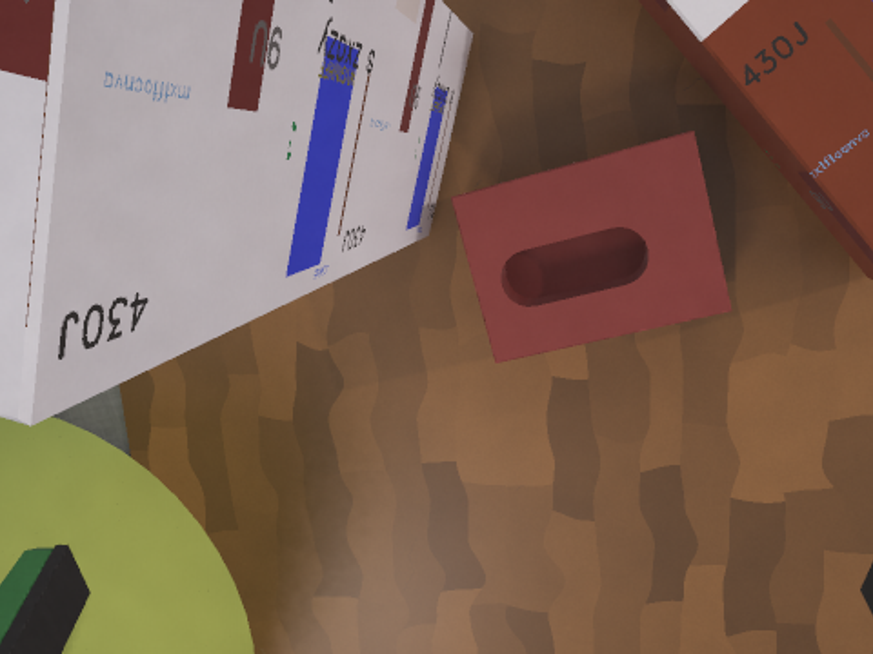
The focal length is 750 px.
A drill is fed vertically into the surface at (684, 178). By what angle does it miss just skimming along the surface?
90 deg.
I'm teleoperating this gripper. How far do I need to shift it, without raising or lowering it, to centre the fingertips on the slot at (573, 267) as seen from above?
1.1 in.
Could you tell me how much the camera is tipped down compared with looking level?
73 deg.
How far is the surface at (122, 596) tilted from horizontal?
90 deg.
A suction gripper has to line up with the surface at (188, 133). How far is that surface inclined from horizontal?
90 deg.
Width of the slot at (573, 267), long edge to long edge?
0.6 in.
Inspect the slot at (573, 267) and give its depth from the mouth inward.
0.5 in.
